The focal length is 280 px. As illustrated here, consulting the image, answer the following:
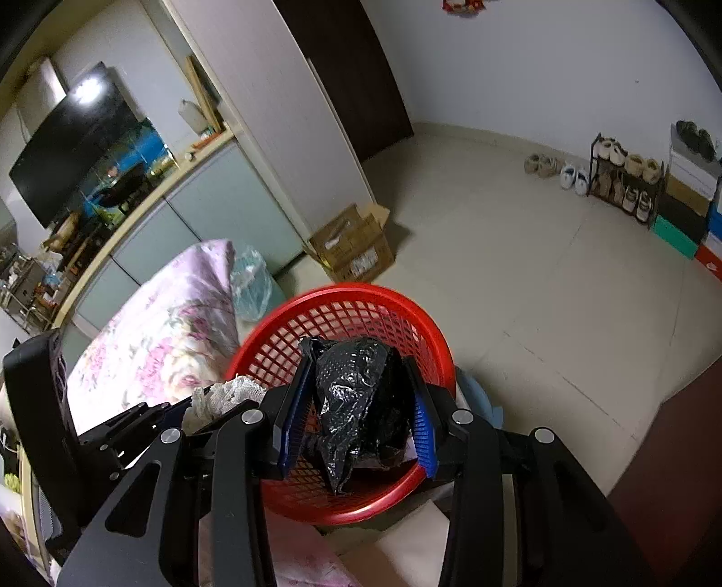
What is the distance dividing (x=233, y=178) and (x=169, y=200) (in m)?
0.293

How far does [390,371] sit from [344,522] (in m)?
0.125

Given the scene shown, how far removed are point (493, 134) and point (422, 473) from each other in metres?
1.979

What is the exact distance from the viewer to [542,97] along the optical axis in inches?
39.48

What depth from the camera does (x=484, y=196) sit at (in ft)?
4.131

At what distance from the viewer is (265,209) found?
1186mm

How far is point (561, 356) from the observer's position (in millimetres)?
690

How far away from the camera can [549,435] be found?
6.2 centimetres

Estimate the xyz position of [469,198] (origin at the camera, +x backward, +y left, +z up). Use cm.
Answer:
(-128.4, -55.2, 48.0)

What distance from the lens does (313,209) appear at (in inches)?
40.92

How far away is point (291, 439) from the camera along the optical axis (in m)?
0.072

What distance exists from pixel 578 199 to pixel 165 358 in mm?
1606

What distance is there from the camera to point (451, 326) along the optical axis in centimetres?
91.7

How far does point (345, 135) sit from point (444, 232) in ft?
1.974

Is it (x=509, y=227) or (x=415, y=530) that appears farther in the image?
(x=509, y=227)

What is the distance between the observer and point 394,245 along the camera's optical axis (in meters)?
1.263

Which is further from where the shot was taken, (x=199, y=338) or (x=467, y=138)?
(x=467, y=138)

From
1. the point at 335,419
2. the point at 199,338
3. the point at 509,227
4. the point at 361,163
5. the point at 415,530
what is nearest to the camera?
the point at 335,419

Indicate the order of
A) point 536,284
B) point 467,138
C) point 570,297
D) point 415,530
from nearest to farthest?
point 415,530 → point 570,297 → point 536,284 → point 467,138

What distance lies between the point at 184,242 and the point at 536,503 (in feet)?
4.266

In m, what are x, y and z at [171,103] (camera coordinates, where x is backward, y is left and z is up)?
(-1.006, 1.048, 1.063)

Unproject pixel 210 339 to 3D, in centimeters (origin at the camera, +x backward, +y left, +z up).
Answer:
(-30.5, 18.4, -5.6)

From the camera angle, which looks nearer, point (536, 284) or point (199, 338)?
point (199, 338)
